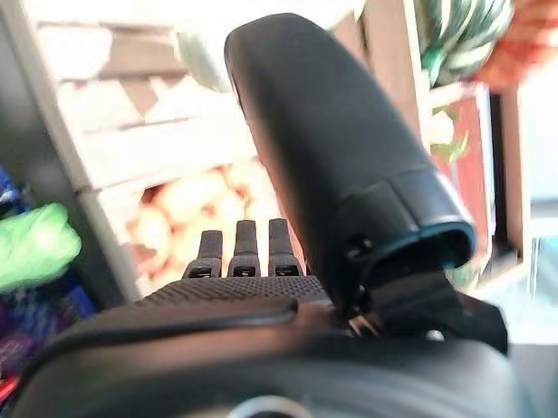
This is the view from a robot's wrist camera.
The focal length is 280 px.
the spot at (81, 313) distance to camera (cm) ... 38
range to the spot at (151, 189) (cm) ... 34
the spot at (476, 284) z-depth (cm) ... 63
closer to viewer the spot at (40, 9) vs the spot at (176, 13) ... spot at (40, 9)
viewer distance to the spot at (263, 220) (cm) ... 51
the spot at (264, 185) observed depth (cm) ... 51
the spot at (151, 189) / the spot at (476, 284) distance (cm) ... 69
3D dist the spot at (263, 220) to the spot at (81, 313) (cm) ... 31
